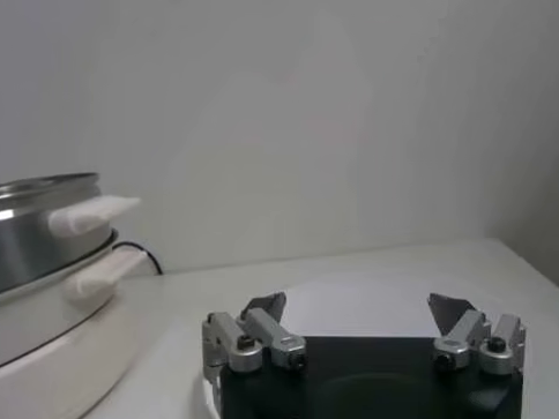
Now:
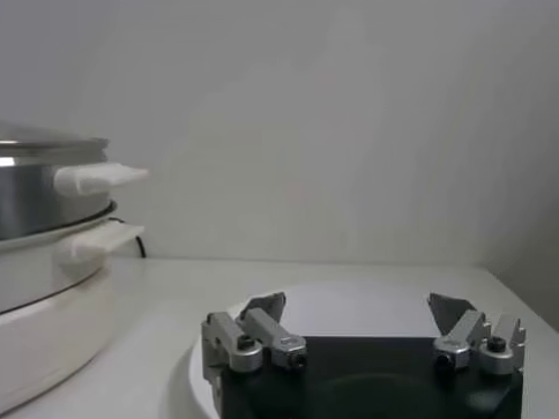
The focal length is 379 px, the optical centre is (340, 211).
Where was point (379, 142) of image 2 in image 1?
[369, 127]
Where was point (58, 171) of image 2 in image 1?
[51, 215]
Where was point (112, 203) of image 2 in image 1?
[113, 233]
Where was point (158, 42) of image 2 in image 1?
[137, 63]
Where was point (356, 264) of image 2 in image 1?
[365, 251]
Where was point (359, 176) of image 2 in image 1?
[355, 164]
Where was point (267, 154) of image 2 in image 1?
[261, 156]
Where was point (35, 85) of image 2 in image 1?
[30, 125]
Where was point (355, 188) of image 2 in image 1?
[352, 177]
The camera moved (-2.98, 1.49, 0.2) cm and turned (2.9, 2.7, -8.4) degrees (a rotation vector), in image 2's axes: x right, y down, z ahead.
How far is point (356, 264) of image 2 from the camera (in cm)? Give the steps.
Match in image 1: (365, 251)
Lens distortion: small
Corrected for the turn = (365, 251) rotated by (-2.9, -2.7, 8.4) degrees = (340, 272)
Parallax in x = 340 - 356 = -16 px
Pixels from centre = 340 - 340 = 0 px
Depth = (focal length × move right - pixels from centre × move ahead) / parallax = (379 × (-2.98) - 0 × 0.2) / (-16) = (-1129.42 - 0) / (-16) = -1129.42 / (-16) = 70.6 cm
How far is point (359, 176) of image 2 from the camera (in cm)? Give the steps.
Match in image 1: (355, 164)
Lens distortion: small
Corrected for the turn = (355, 164) rotated by (-2.9, -2.7, 8.4) degrees = (342, 185)
Parallax in x = 342 - 359 = -17 px
Pixels from centre = 342 - 340 = 2 px
Depth = (focal length × move right - pixels from centre × move ahead) / parallax = (379 × (-2.98) - 2 × 0.2) / (-17) = (-1129.42 - 0.4) / (-17) = -1129.82 / (-17) = 66.5 cm
